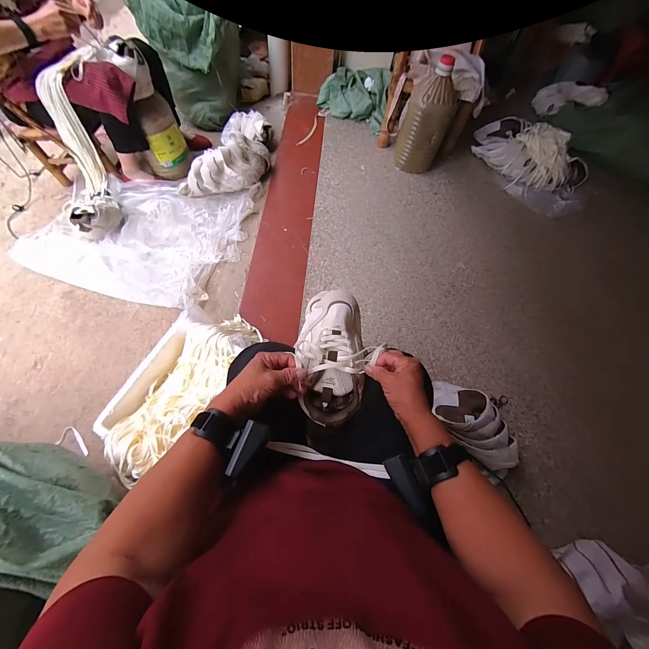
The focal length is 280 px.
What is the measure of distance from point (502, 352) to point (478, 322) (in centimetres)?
13.3

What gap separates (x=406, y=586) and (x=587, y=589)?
772 millimetres

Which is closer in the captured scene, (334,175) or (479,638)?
(479,638)

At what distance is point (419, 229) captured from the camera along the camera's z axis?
1.24 metres

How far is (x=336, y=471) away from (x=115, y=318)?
1010mm

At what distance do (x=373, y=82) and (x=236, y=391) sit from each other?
5.852 feet

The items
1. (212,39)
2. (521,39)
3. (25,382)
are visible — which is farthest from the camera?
(521,39)

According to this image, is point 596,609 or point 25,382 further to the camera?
point 25,382

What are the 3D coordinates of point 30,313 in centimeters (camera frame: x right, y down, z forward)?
(-106.4, -4.0, 103.0)

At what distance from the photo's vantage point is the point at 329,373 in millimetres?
454

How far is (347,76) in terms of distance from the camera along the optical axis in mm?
1474

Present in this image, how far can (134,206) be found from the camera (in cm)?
122.4

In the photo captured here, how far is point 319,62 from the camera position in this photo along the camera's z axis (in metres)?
1.49

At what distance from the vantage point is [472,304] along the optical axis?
42.76 inches

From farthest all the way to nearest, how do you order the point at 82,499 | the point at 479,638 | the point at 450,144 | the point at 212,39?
the point at 450,144, the point at 212,39, the point at 82,499, the point at 479,638

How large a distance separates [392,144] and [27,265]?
5.492ft

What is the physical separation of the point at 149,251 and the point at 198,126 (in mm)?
910

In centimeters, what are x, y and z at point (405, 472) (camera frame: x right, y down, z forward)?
(10.4, 19.0, 36.5)

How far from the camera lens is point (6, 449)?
1.740 feet

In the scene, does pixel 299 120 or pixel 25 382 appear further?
pixel 299 120

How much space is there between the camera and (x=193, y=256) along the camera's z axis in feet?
3.64

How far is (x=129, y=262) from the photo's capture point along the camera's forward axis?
1089mm

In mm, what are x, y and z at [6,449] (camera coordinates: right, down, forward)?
(-594, 233, 532)
